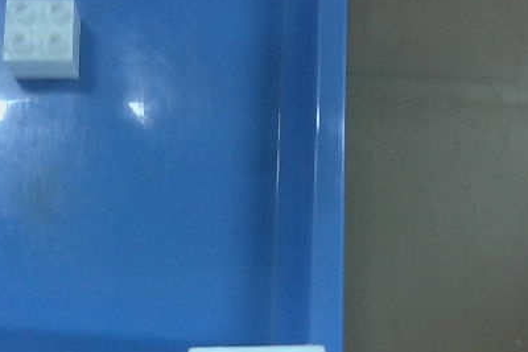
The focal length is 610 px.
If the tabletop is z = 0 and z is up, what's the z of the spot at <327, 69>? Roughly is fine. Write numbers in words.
three centimetres
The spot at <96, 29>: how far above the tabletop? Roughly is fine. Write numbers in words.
zero centimetres
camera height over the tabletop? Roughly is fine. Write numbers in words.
twenty-eight centimetres
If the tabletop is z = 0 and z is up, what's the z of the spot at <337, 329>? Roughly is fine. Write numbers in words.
three centimetres
